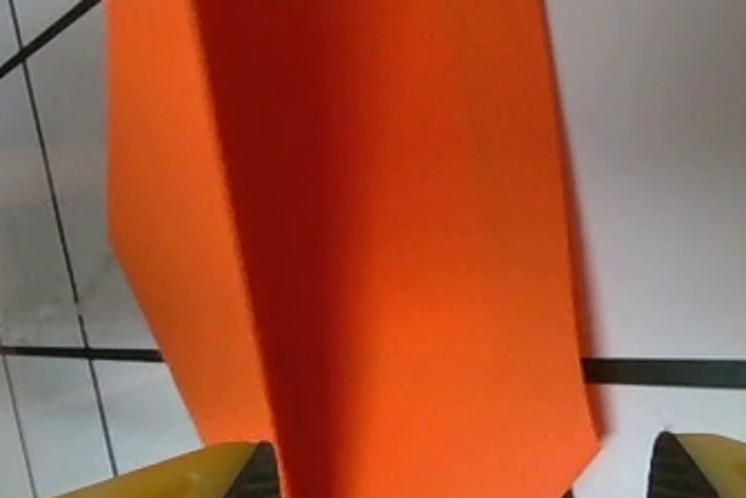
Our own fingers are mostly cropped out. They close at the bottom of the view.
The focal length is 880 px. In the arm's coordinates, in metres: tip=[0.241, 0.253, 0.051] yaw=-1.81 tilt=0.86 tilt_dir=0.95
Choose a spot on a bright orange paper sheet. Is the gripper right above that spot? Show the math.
Bright orange paper sheet: at (340, 194)
Where the gripper would land: (682, 370)
Error right in the image ≈ -0.071 m
Error up in the image ≈ 0.014 m
Image right, in the arm's axes = (cos(yaw), sin(yaw)) = (cos(-1.81), sin(-1.81)) = (-0.237, -0.972)
Image up, in the arm's axes = (-sin(yaw), cos(yaw)) = (0.972, -0.237)
Move = error right × image right + error up × image up = -0.071 × (-0.237, -0.972) + 0.014 × (0.972, -0.237) = (0.030, 0.066) m
New position = tip + move = (0.241, 0.253) + (0.030, 0.066) = (0.271, 0.319) m
Distance to move = √(0.030² + 0.066²) = 0.072 m
Lined up (within 0.02 m)? 0.072 ≥ 0.02, so no
